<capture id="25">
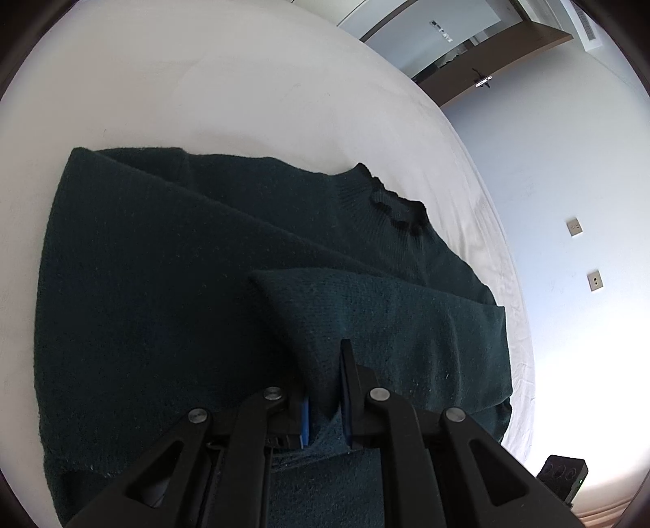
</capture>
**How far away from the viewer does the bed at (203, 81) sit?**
14.3 cm

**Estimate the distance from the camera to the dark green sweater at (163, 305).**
9.0 cm

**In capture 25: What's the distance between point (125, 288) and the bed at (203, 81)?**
18.6 cm

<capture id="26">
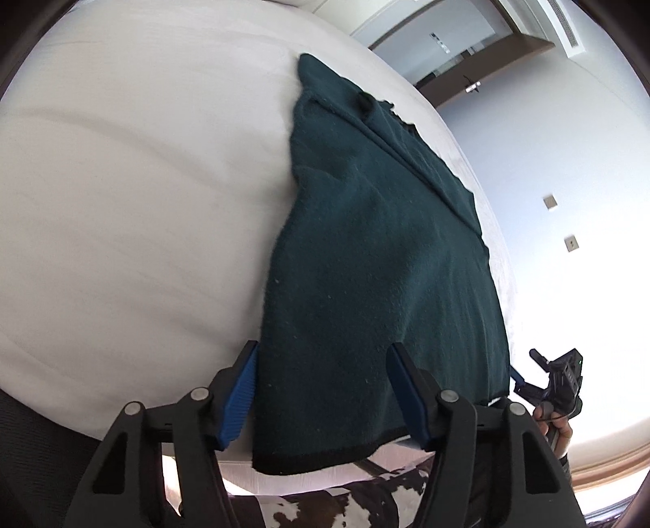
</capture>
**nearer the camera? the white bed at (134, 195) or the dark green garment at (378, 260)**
the white bed

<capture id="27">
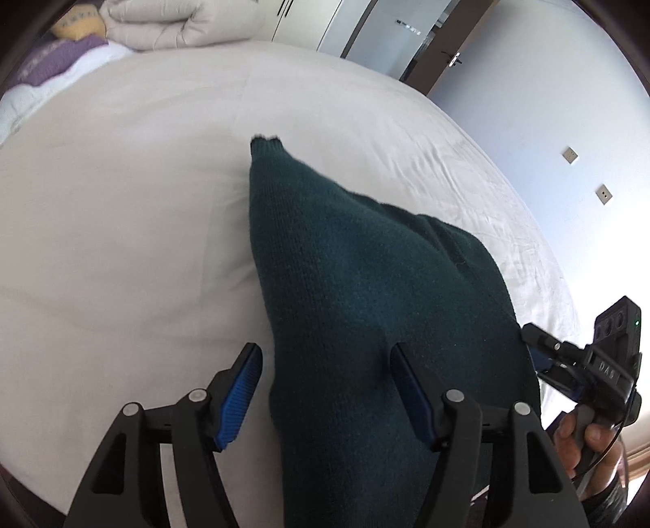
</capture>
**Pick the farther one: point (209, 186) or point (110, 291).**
point (209, 186)

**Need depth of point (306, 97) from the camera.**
36.1 cm

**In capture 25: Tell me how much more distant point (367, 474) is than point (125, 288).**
4.0 cm

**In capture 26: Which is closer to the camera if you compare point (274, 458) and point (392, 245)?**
point (274, 458)

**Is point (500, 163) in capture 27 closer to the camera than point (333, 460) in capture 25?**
no

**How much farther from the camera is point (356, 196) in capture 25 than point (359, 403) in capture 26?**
6.5 cm

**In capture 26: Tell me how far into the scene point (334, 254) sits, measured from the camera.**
15.0 cm

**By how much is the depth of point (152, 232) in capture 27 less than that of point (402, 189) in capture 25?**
10.5 cm

